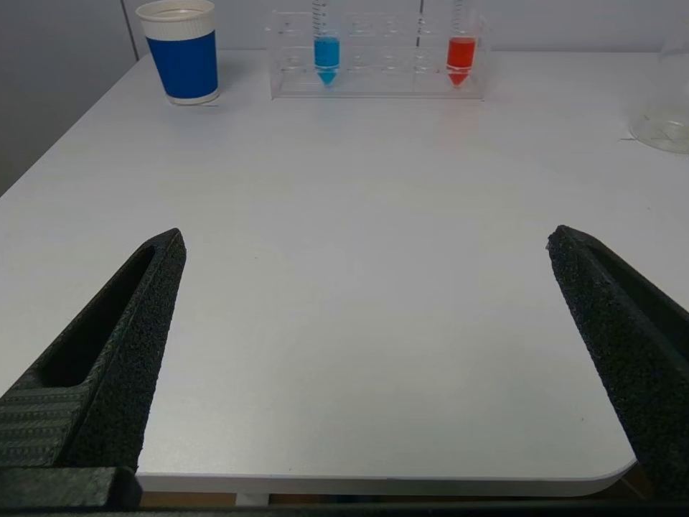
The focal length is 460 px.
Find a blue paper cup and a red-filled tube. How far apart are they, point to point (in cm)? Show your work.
Blue paper cup: at (184, 53), depth ≈ 46.6 cm
Red-filled tube: at (460, 59), depth ≈ 50.5 cm
Offset in the image plane ≈ 29.0 cm
Depth offset = 50.5 - 46.6 = 3.9 cm
Distance = sqrt(offset in the image plane^2 + depth offset^2) = sqrt(29.0^2 + 3.9^2) = 29.3 cm
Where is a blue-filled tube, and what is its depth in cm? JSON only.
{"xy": [326, 59], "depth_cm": 50.1}
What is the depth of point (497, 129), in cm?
45.9
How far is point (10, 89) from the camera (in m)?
0.739
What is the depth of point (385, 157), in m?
0.419
